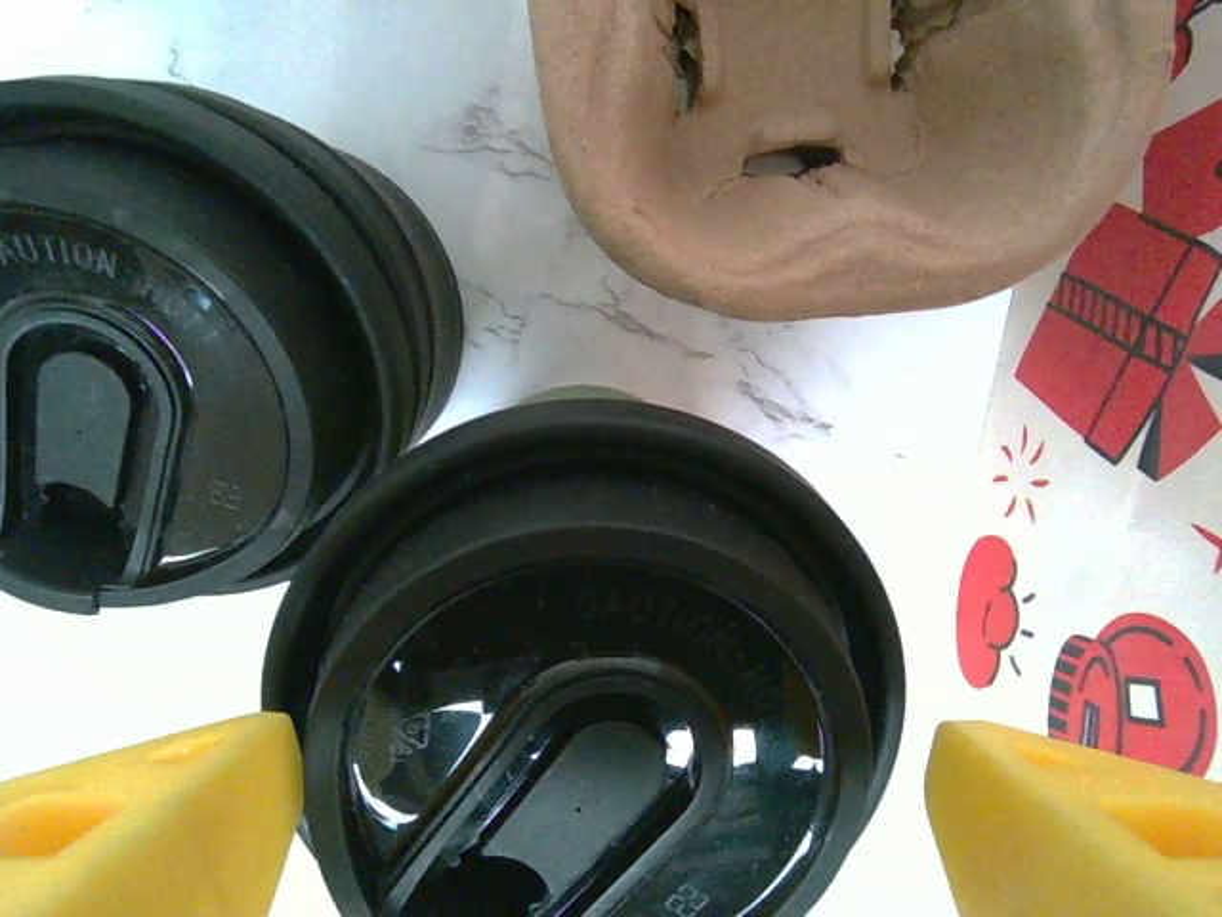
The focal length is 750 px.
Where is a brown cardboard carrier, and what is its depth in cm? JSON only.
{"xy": [766, 170], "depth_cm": 16.6}
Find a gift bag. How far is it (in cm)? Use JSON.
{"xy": [1089, 616], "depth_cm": 16.5}
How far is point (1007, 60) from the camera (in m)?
0.139
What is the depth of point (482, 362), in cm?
19.9
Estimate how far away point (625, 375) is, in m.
0.201
